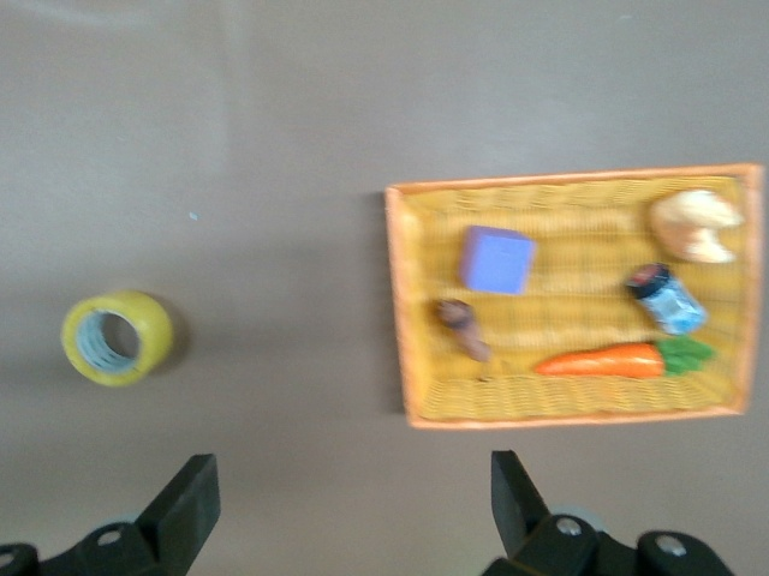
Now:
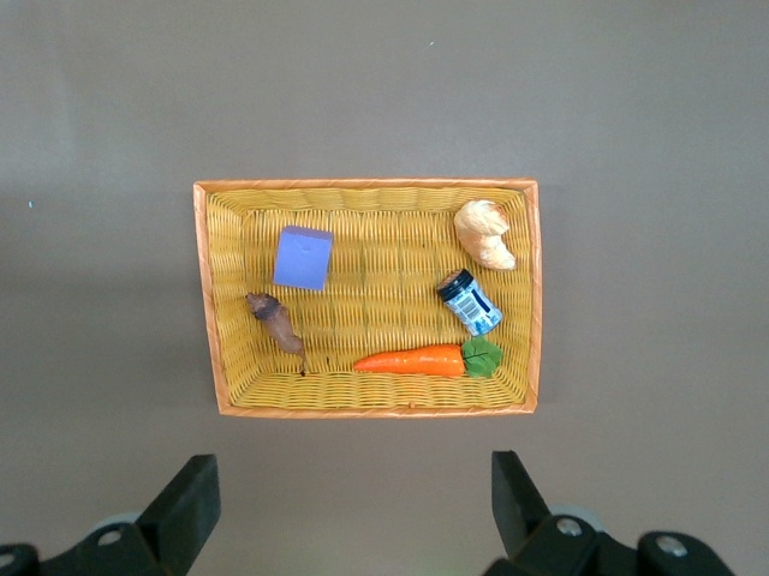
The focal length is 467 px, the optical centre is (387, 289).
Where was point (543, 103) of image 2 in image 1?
[749, 76]
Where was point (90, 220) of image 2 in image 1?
[255, 228]
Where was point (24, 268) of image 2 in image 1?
[188, 281]
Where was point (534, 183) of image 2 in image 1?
[758, 167]
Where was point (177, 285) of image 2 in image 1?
[346, 292]
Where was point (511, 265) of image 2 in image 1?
[722, 258]
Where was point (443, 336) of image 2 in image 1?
[633, 335]
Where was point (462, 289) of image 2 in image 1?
[660, 286]
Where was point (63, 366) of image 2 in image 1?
[229, 380]
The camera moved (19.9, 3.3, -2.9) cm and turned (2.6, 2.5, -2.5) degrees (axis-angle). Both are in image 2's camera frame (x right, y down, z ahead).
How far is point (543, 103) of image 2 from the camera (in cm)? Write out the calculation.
Same point in image 1: (749, 76)
Lens distortion: small
Corrected for the turn = (749, 76) rotated by (-2.6, -2.5, 2.5) degrees = (719, 122)
Parallax in x = 719 - 543 = 176 px
Pixels from centre = 719 - 387 = 332 px
Depth = (focal length * move right - pixels from centre * move ahead) / parallax = (467 * 19.9 - 332 * (-2.9)) / 176 = (9293.3 - (-962.8)) / 176 = 10256.1 / 176 = 58.3 cm
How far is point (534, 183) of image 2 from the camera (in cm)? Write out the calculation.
Same point in image 1: (758, 167)
Lens distortion: small
Corrected for the turn = (758, 167) rotated by (-2.6, -2.5, 2.5) degrees = (727, 208)
Parallax in x = 727 - 534 = 193 px
Pixels from centre = 727 - 387 = 340 px
Depth = (focal length * move right - pixels from centre * move ahead) / parallax = (467 * 19.9 - 340 * (-2.9)) / 193 = (9293.3 - (-986)) / 193 = 10279.3 / 193 = 53.3 cm
